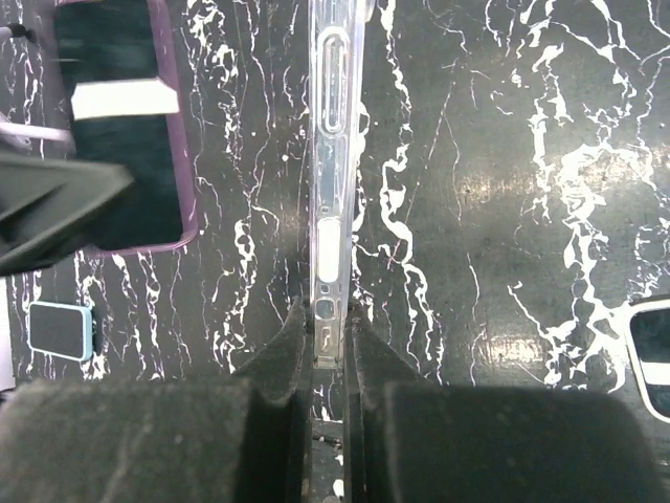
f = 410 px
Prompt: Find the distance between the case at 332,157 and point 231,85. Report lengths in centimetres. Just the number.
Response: 37.8

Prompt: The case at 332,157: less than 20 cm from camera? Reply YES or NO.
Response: YES

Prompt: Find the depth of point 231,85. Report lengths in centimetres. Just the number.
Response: 43.6

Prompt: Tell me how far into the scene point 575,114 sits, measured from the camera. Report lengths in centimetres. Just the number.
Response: 28.5

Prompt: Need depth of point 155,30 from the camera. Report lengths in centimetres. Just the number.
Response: 23.5

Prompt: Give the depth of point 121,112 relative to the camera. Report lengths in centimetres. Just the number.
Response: 24.0

